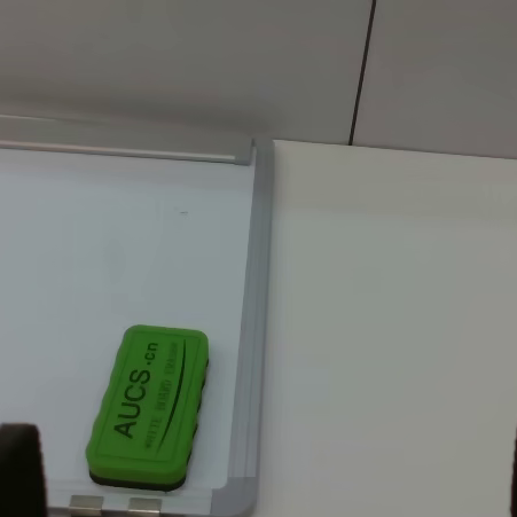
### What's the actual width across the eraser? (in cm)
5.9

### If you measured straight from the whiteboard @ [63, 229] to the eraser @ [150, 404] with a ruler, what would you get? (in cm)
19.2

